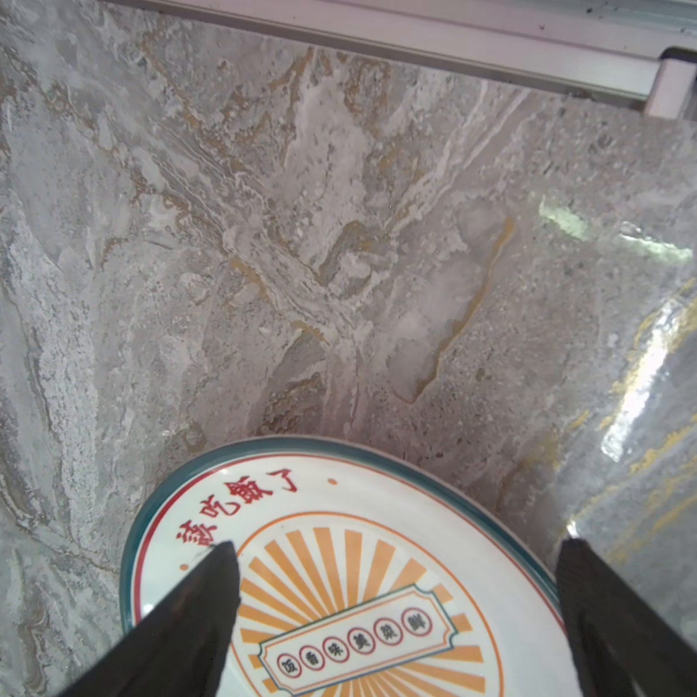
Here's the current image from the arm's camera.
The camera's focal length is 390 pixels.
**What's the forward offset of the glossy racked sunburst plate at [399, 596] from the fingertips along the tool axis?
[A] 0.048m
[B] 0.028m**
B

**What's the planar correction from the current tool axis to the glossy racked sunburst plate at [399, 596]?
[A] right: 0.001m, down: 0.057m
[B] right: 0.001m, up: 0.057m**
A

